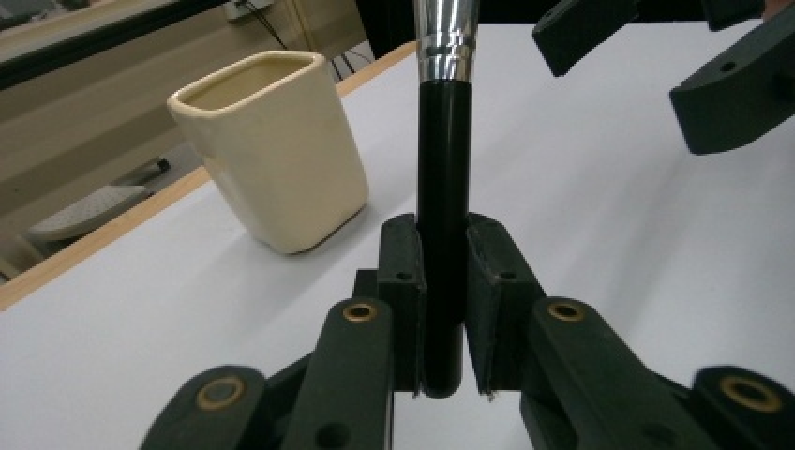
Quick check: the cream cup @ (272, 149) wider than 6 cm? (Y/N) Y
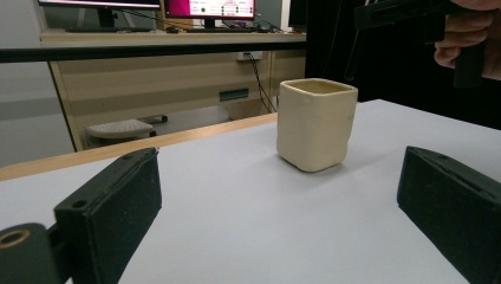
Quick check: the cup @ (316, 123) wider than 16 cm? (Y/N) N
